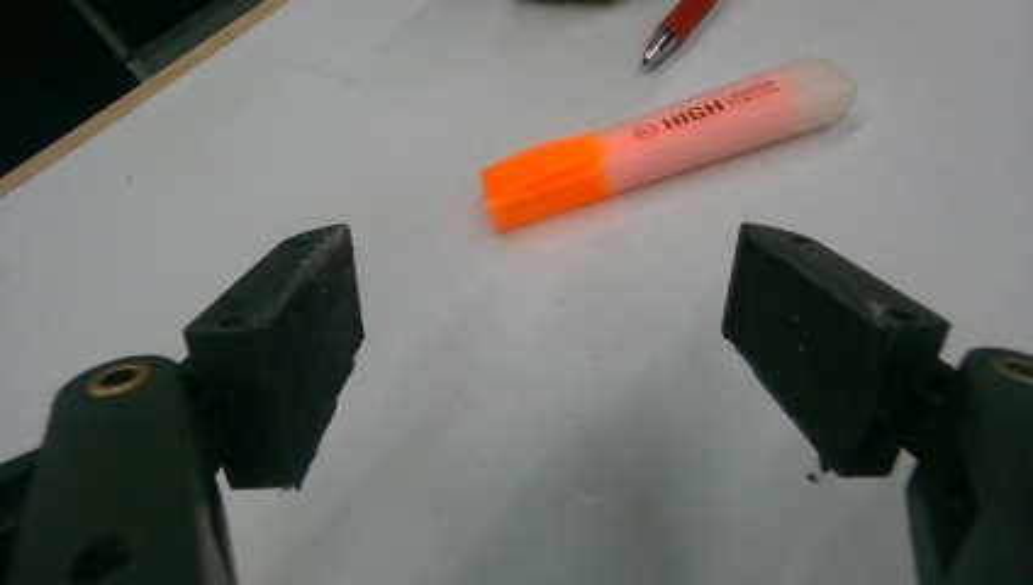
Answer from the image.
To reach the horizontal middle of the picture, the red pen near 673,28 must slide left.
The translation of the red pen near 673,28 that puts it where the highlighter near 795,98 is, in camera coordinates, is 2.3 centimeters right, 4.6 centimeters down and 4.9 centimeters back.
